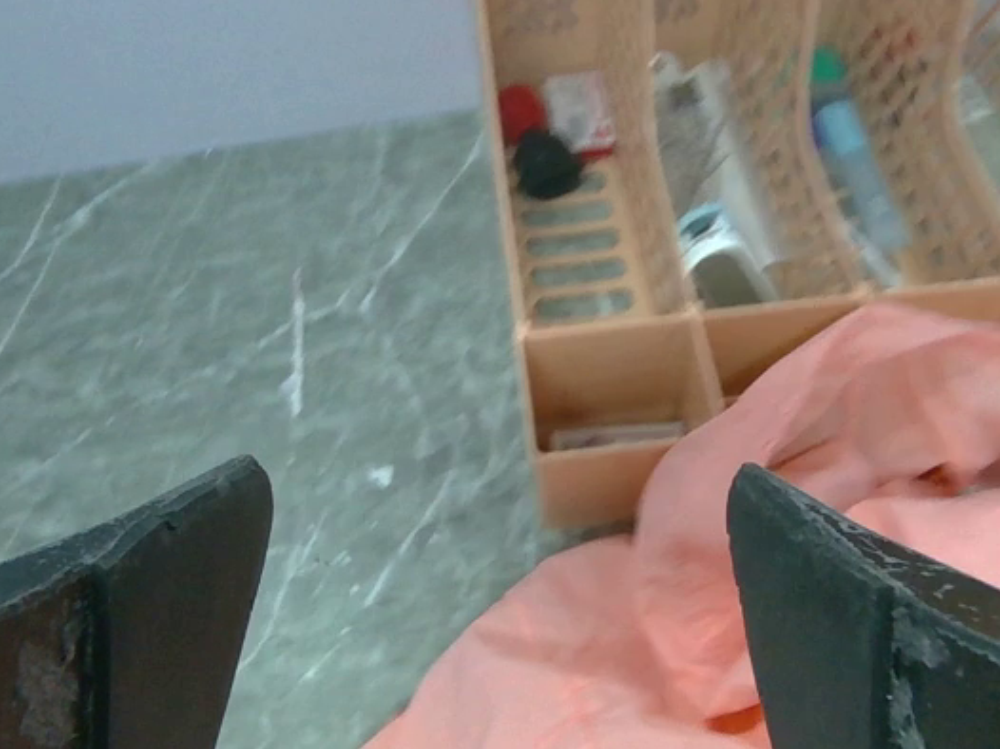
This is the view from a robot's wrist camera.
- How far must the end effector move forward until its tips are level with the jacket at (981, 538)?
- About 5.7 centimetres.
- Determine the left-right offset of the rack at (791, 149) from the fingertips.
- Close to 14.7 centimetres right.
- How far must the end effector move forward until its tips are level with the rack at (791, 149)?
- Around 30.4 centimetres to go.
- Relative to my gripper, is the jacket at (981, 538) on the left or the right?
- Hmm, right.
